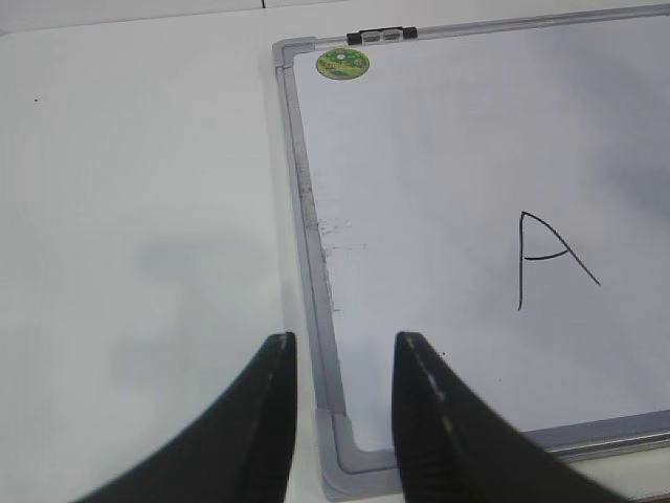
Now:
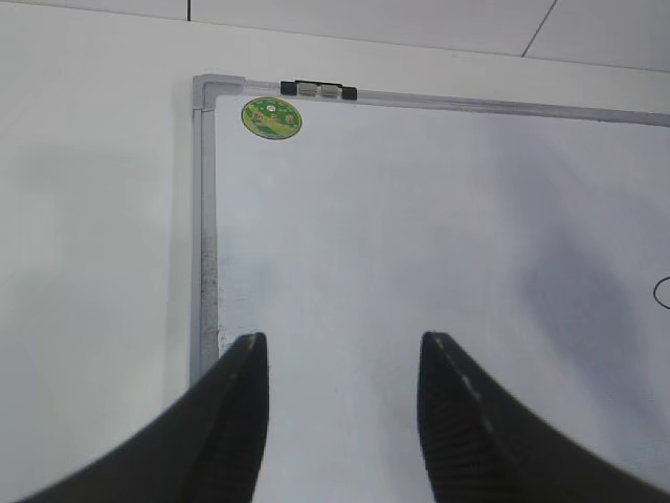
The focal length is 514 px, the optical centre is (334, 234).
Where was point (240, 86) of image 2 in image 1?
[312, 44]
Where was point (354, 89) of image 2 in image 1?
[414, 28]
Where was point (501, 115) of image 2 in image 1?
[563, 26]
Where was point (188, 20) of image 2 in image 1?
[263, 7]
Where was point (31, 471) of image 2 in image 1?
[189, 330]
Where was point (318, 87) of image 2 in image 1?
[381, 33]
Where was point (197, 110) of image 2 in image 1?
[279, 67]
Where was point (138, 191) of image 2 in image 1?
[241, 135]
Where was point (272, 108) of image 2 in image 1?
[342, 56]
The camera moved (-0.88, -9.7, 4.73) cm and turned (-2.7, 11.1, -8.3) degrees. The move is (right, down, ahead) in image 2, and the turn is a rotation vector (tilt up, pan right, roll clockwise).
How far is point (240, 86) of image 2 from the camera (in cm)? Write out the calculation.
In image 1: (312, 44)
Lens distortion: small
Without the rotation = (312, 44) rotated by (2.7, -11.1, 8.3) degrees = (240, 3)
Shift in y = 3 − 86 = -83 px
Pixels from centre = 3 − 234 = -231 px
Depth = (focal length × move down − pixels from centre × move ahead) / shift = (514 × (-9.7) − (-231) × 4.73) / (-83) = (-4985.8 − (-1092.63)) / (-83) = -3893.17 / (-83) = 46.9 cm
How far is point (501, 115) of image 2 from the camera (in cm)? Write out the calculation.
In image 1: (563, 26)
Lens distortion: small
Without the rotation = (563, 26) rotated by (2.7, -11.1, 8.3) degrees = (482, 40)
Shift in y = 40 − 115 = -75 px
Pixels from centre = 40 − 234 = -194 px
Depth = (focal length × move down − pixels from centre × move ahead) / shift = (514 × (-9.7) − (-194) × 4.73) / (-75) = (-4985.8 − (-917.62)) / (-75) = -4068.18 / (-75) = 54.2 cm
